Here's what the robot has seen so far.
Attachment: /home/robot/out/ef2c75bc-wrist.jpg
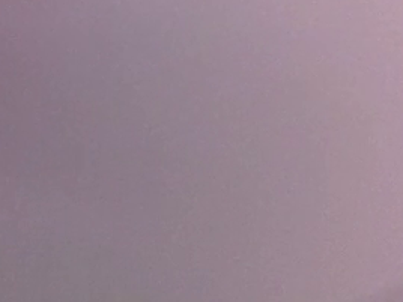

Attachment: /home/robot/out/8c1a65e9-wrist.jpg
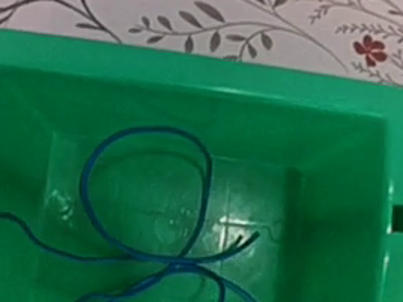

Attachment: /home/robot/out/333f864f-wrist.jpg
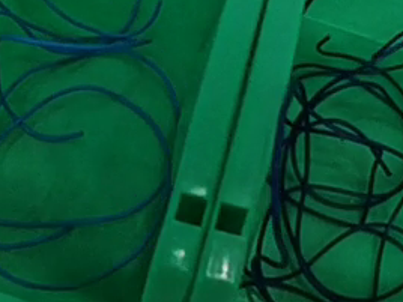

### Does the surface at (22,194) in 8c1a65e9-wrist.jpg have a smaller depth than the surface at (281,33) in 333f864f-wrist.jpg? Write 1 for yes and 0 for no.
0

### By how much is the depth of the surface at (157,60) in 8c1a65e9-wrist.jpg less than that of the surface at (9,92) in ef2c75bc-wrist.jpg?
22.5 centimeters.

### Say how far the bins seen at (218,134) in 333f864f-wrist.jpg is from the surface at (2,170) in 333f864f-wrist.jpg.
11.2 centimeters.

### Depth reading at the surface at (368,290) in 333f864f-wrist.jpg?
19.5 centimeters.

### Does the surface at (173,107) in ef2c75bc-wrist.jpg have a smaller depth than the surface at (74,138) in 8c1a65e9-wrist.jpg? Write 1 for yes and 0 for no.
0

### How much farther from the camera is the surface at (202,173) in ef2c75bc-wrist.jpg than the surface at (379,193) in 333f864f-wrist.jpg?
23.4 centimeters.

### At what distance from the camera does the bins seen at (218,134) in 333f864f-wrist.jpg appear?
12.6 centimeters.

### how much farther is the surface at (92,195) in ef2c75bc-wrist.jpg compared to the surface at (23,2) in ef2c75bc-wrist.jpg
11.2 centimeters.

